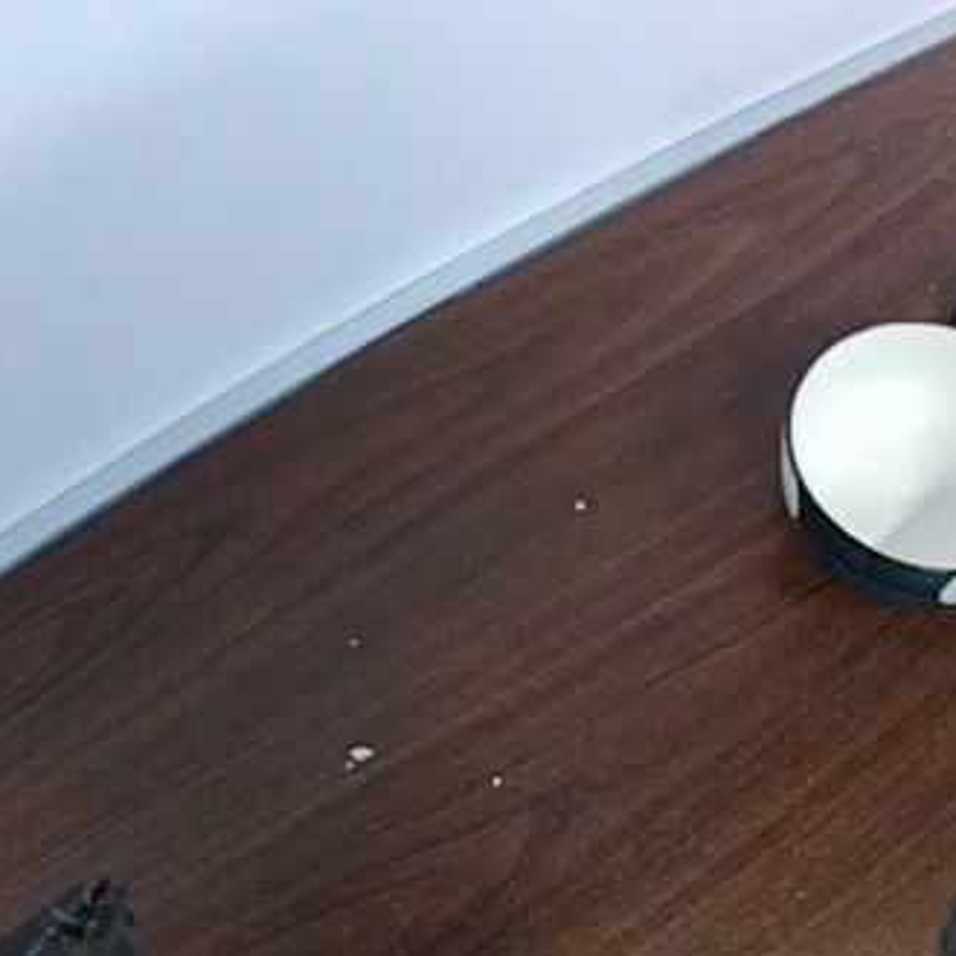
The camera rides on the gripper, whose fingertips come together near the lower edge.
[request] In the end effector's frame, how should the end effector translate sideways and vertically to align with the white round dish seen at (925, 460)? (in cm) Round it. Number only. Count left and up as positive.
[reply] (-16, -8)
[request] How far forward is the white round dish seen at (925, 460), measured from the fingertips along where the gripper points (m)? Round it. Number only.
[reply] 0.29
